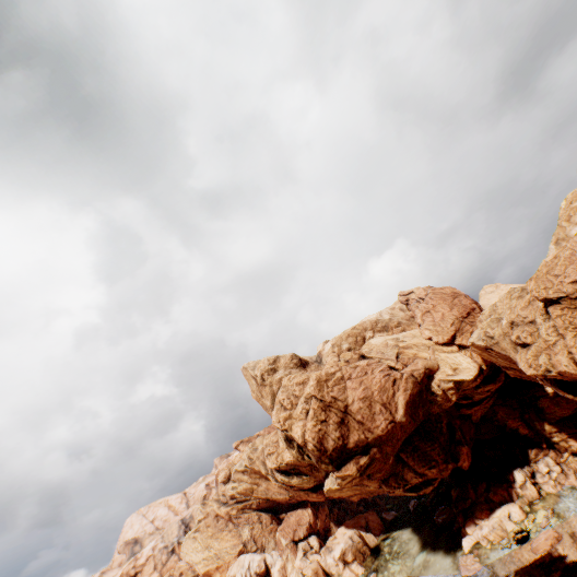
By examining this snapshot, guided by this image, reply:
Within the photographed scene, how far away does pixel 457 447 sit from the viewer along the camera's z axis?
178ft

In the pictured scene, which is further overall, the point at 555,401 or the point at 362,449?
the point at 555,401

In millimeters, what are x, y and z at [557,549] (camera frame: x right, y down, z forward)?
(33079, 32007, 41227)

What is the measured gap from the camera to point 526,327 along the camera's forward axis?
115 feet

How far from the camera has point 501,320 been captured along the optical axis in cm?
4319

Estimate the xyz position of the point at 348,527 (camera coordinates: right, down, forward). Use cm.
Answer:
(1321, 5229, 7526)

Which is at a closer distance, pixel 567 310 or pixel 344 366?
pixel 567 310

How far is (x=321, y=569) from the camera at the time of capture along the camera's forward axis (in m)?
66.1

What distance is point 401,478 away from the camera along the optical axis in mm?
55181

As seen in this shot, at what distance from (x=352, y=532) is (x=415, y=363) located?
41940 millimetres

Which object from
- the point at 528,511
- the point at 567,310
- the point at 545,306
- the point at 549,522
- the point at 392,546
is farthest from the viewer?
the point at 392,546

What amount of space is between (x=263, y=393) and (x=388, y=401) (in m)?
27.4

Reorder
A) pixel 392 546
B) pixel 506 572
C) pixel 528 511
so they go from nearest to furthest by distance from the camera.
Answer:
1. pixel 506 572
2. pixel 528 511
3. pixel 392 546

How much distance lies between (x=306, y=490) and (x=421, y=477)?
2975 centimetres

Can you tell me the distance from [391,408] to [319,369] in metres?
17.2

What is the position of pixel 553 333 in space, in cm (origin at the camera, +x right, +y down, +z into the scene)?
(2457, 427, 3137)

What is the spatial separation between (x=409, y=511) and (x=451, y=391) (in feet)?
134

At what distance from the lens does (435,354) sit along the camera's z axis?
5663cm

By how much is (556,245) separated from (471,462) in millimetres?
43603

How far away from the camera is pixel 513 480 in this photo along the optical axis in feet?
180

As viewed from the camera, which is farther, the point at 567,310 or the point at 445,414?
the point at 445,414

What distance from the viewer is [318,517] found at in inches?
3088

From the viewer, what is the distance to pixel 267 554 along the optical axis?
7659cm
